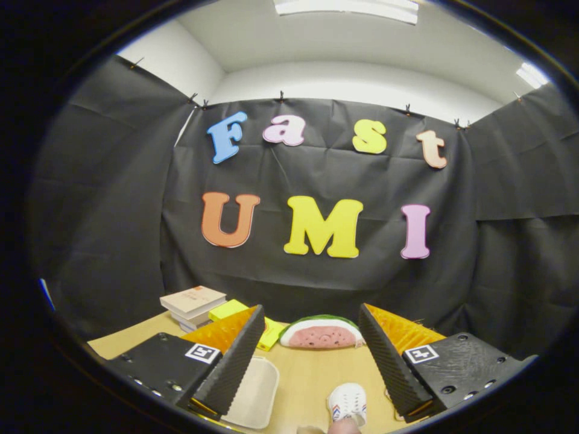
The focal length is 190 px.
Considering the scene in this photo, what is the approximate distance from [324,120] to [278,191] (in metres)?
0.553

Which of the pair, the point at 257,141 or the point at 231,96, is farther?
the point at 231,96

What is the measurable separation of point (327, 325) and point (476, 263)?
2.911 ft

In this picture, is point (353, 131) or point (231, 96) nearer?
point (353, 131)

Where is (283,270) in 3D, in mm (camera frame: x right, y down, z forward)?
(-35, 288, 892)

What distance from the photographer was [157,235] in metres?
0.944

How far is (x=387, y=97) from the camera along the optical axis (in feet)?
3.136

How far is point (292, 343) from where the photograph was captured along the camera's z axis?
52.4cm

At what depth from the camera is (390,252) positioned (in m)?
0.803

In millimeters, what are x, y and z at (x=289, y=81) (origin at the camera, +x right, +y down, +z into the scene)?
(-55, -1179, 1118)

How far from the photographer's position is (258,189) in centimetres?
99.0

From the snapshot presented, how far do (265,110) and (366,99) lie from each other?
66.5cm

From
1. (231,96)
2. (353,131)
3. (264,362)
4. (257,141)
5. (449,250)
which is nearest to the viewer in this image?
(264,362)

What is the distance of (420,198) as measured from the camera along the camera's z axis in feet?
2.662

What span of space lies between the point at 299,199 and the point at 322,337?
69.6cm

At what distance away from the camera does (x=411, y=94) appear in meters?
0.929

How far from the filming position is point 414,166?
2.725ft

